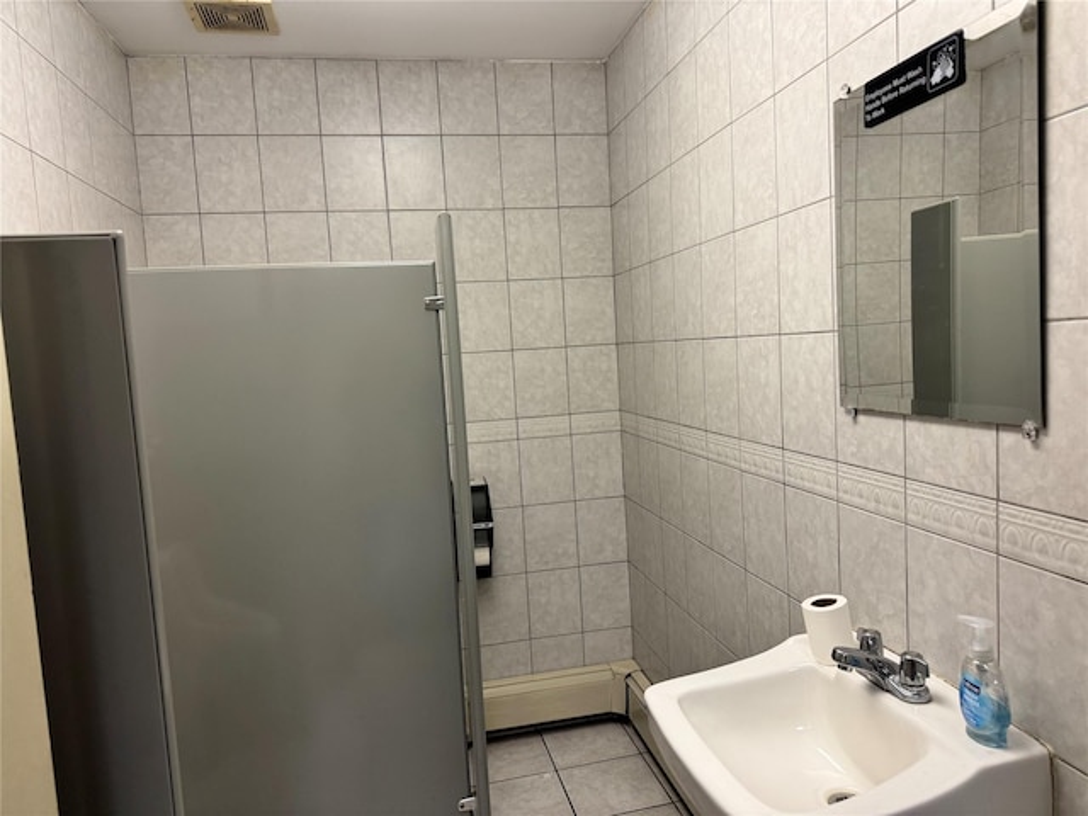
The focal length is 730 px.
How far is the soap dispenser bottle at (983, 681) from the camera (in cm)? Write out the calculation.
Opposite edges: (973, 616), (989, 746)
Physical size ≈ 19.3 cm
Size in pixels = √((989 - 973)² + (746 - 616)²) = 131 px
Depth = focal length · physical size / size in pixels = 730 · 19.3 / 131 = 107.5 cm
